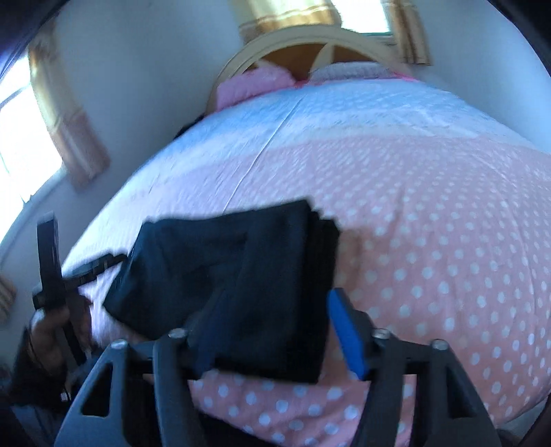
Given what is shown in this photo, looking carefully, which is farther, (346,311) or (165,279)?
(165,279)

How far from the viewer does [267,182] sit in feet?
1.062

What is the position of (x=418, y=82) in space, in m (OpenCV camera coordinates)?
(0.840, -0.916, 0.782)

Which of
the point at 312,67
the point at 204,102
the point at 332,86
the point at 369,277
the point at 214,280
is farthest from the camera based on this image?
the point at 204,102

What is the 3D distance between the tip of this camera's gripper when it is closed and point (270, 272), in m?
0.026

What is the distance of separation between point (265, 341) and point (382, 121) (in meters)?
0.494

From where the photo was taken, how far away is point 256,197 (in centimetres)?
30.0

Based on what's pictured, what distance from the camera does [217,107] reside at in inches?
53.15

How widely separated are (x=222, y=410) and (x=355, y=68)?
1.688 metres

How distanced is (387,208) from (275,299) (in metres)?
0.147

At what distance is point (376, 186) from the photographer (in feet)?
0.747

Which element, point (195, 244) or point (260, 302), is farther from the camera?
point (195, 244)

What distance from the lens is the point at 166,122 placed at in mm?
1783

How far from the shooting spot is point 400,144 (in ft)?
0.965

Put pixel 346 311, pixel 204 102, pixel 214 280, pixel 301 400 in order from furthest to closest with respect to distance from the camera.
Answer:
pixel 204 102 > pixel 214 280 > pixel 301 400 > pixel 346 311

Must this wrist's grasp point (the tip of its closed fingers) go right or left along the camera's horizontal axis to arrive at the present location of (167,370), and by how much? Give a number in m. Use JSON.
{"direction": "left", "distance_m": 0.037}

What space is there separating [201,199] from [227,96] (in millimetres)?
1327

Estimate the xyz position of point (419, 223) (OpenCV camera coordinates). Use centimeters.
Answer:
(13.6, -1.3, 16.9)

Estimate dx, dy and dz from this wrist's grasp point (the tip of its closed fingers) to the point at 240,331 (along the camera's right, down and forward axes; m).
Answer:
(-0.026, 0.029, 0.004)

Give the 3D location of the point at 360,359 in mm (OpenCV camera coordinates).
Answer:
(30, 45, 64)

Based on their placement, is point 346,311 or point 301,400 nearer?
point 346,311

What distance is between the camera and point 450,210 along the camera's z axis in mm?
164

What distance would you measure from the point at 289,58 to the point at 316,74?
322mm

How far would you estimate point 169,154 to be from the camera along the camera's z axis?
76.9 centimetres

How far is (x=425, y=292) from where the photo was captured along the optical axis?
12.8 cm

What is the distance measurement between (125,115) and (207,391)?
2142mm

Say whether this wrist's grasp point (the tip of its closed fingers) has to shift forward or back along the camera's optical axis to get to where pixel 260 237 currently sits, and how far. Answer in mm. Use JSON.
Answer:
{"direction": "forward", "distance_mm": 46}
